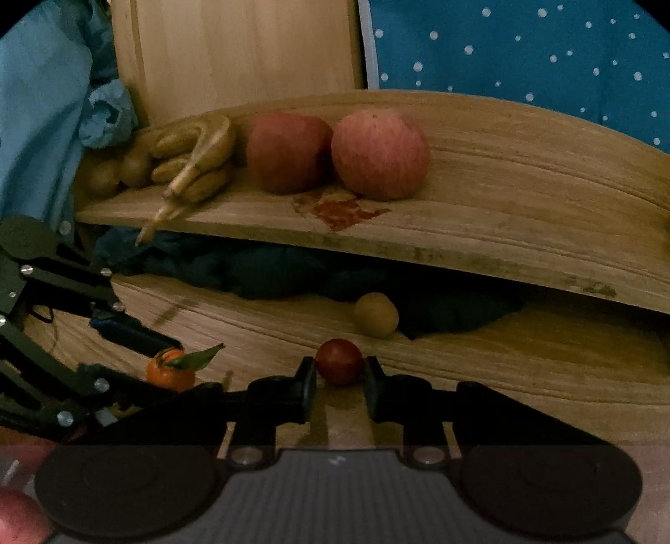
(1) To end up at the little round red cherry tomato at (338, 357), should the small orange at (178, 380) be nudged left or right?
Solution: right
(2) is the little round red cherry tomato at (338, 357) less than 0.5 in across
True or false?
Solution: false
